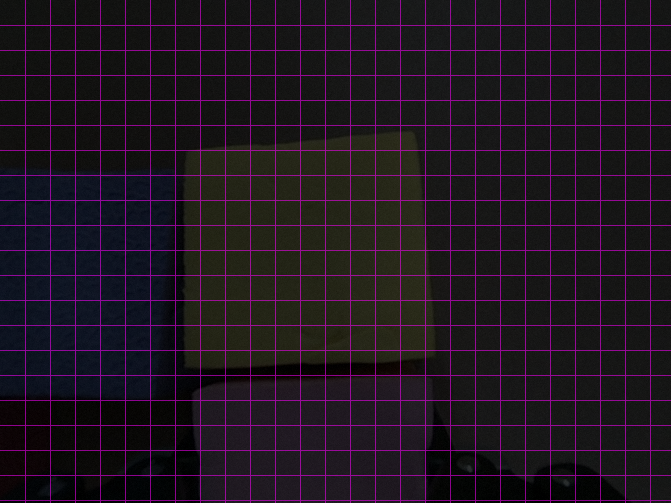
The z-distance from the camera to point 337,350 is 129 mm.
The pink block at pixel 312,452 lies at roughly 125 mm from the camera.
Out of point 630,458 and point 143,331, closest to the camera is point 143,331.
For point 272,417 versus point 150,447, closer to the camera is point 272,417.
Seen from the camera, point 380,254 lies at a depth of 132 mm.
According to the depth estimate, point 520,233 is 189 mm from the camera.
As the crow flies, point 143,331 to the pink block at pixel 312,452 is 52 mm.
